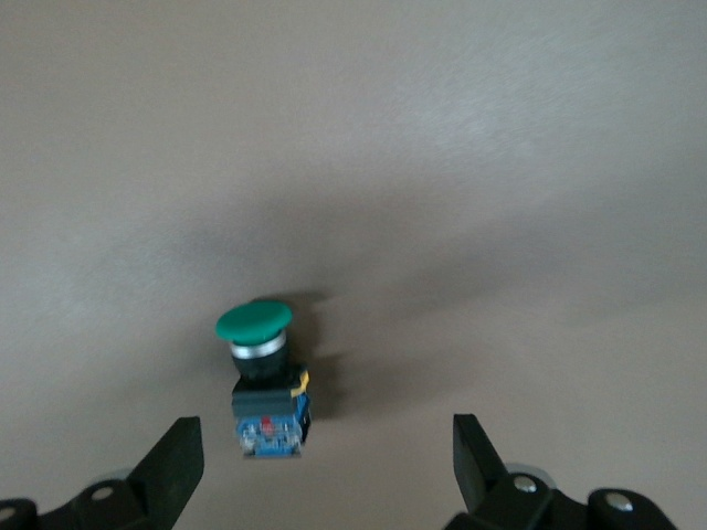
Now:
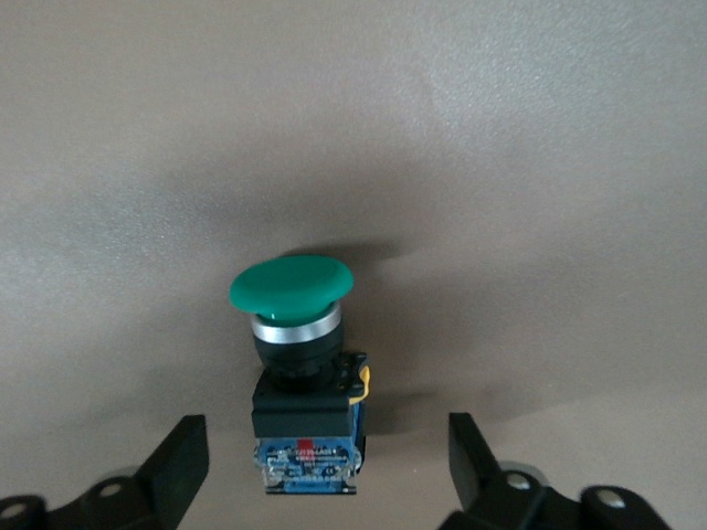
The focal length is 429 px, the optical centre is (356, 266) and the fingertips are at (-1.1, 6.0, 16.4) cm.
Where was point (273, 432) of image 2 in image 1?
[245, 414]
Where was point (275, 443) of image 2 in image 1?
[247, 421]
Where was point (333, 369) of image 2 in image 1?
[282, 373]
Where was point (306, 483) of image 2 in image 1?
[268, 450]
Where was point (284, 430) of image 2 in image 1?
[252, 413]
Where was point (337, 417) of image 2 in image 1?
[285, 404]
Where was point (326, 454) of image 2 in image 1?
[279, 428]
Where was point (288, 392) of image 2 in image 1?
[255, 389]
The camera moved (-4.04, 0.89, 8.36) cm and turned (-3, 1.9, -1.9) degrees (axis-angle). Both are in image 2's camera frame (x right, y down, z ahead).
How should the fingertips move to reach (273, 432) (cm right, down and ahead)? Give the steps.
Match in image 1: (245, 414)
Lens distortion: small
Without the rotation = (245, 414) rotated by (3, -1.9, 1.9) degrees = (227, 387)
Shift in x = 227 − 273 = -46 px
Pixels from centre = 227 − 356 = -129 px
Depth = (focal length × move right − pixels from centre × move ahead) ÷ shift = (429 × (-4.04) − (-129) × 8.36) ÷ (-46) = (-1733.16 − (-1078.44)) ÷ (-46) = -654.72 ÷ (-46) = 14.2 cm
Right of the camera = (x − centre x) × depth ÷ focal length = (273 − 356) × 14.2 ÷ 429 = -2.7 cm
Down from the camera = (y − centre y) × depth ÷ focal length = (432 − 266) × 14.2 ÷ 429 = 5.5 cm
Offset = (right, down, depth) − fingertips = (-2.7, 5.5, 14.2) − (-1.1, 6.0, 16.4) = (-1.6, -0.5, -2.2) cm
Between the fingers? yes
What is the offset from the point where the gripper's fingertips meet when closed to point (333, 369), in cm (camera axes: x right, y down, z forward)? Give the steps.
Match in image 1: (282, 373)
Lens distortion: small
Without the rotation = (282, 373) rotated by (3, -1.9, 1.9) degrees = (265, 347)
Shift in x = 265 − 333 = -68 px
Pixels from centre = 265 − 356 = -91 px
Depth = (focal length × move right − pixels from centre × move ahead) ÷ shift = (429 × (-4.04) − (-91) × 8.36) ÷ (-68) = (-1733.16 − (-760.76)) ÷ (-68) = -972.4 ÷ (-68) = 14.3 cm
Right of the camera = (x − centre x) × depth ÷ focal length = (333 − 356) × 14.3 ÷ 429 = -0.8 cm
Down from the camera = (y − centre y) × depth ÷ focal length = (369 − 266) × 14.3 ÷ 429 = 3.4 cm
Offset = (right, down, depth) − fingertips = (-0.8, 3.4, 14.3) − (-1.1, 6.0, 16.4) = (0.3, -2.6, -2.1) cm
Between the fingers? no
